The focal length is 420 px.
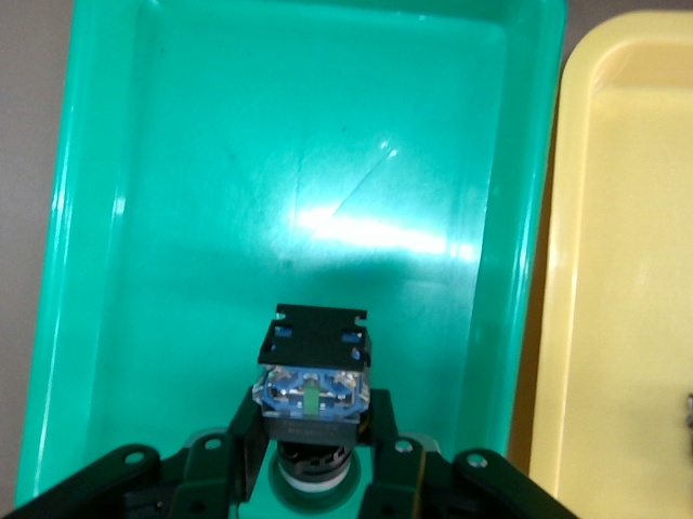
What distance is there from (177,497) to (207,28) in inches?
9.48

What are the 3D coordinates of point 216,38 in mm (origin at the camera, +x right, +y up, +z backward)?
(-76, 128, -238)

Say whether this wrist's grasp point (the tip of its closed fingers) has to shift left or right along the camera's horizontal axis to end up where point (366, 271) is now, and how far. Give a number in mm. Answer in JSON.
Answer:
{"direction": "right", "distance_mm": 20}

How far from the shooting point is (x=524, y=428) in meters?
0.212

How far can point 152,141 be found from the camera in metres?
0.239

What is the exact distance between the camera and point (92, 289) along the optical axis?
235mm

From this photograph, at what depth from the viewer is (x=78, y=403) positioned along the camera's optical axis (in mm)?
235

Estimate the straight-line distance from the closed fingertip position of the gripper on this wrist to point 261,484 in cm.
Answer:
10.6

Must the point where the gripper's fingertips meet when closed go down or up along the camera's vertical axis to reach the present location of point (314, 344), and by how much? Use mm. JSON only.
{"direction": "up", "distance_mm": 32}

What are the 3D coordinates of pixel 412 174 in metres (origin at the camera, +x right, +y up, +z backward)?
(0.035, 0.048, -0.232)

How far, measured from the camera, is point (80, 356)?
9.18 inches

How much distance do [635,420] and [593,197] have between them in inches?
4.85

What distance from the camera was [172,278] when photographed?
0.785 feet

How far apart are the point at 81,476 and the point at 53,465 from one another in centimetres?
16.8

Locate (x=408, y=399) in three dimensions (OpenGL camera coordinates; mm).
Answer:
(33, -77, -232)

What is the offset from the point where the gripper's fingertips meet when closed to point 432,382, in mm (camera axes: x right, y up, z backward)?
(57, -7, -68)

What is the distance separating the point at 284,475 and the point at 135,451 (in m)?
0.058

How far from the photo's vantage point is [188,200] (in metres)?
0.238

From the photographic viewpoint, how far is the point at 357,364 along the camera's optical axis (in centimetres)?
13.4

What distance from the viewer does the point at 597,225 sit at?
0.741 feet

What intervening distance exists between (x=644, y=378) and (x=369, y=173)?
187 millimetres

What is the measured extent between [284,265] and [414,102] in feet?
0.382
